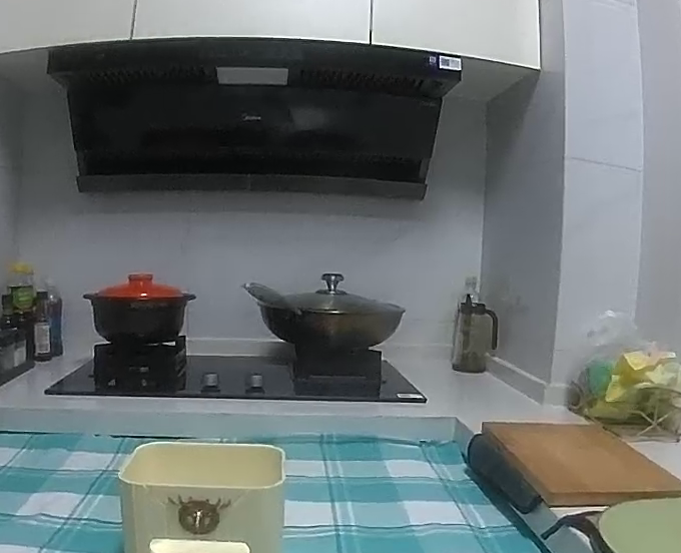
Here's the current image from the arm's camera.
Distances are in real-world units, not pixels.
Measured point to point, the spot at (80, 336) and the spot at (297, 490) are 99 centimetres apart.
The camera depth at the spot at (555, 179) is 122 centimetres.
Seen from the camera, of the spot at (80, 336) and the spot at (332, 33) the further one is the spot at (80, 336).
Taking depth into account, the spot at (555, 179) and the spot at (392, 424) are 61 centimetres apart.
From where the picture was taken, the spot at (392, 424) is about 106 centimetres away.
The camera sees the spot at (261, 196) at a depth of 161 centimetres.
